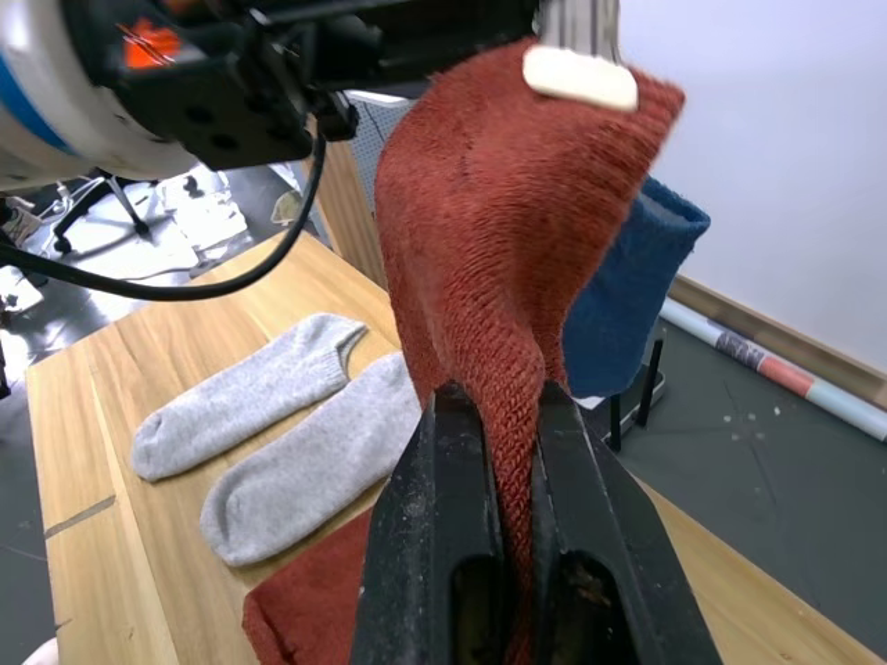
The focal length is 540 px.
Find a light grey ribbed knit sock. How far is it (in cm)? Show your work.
Location: (297, 370)
Opposite edges: (133, 469), (364, 328)
Size in the image = sqrt((364 - 133)^2 + (469 - 328)^2) = 271 px
True size ≈ 19.9 cm
Distance = focal length * true size / size in the image = 540 * 19.9 / 271 = 39.7 cm
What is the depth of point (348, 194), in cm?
52.6
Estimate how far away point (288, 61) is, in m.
0.136
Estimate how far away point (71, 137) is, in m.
0.139
